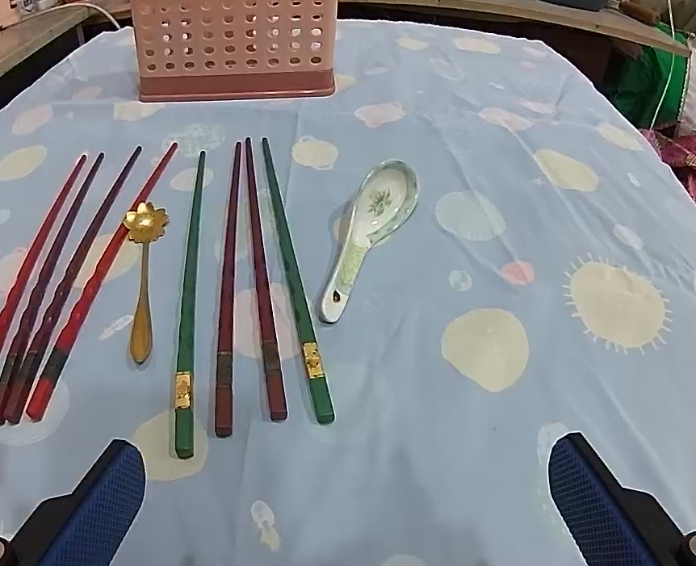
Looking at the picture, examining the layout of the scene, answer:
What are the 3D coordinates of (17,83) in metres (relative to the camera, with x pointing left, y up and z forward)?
(0.435, 0.269, 0.518)

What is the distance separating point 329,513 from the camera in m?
0.175

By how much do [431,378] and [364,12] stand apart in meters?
0.728

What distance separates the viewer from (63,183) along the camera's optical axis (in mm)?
330

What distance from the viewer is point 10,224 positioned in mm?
298

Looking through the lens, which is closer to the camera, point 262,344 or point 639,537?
point 639,537

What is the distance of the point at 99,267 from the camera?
10.38 inches

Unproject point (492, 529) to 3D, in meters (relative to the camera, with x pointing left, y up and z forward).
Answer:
(-0.056, -0.094, 0.170)

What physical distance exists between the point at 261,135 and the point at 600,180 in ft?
0.879

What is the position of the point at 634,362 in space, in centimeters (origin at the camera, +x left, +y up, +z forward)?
(-15.0, -4.0, 23.0)

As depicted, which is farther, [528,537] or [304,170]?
[304,170]

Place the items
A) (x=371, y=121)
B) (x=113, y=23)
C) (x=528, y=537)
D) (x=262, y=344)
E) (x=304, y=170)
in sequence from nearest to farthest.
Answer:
1. (x=528, y=537)
2. (x=262, y=344)
3. (x=304, y=170)
4. (x=371, y=121)
5. (x=113, y=23)

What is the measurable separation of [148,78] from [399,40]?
0.311 meters

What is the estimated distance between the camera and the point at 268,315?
244 millimetres

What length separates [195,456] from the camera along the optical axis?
18.9 centimetres

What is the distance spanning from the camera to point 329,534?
16.9 cm

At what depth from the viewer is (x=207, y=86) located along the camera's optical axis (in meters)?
0.421

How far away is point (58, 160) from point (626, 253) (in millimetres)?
432

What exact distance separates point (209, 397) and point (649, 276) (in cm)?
26.7

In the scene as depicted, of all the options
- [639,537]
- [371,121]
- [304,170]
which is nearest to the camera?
[639,537]

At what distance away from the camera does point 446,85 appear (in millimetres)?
468

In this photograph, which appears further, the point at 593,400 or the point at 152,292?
the point at 152,292

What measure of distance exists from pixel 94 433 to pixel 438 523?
0.150 meters
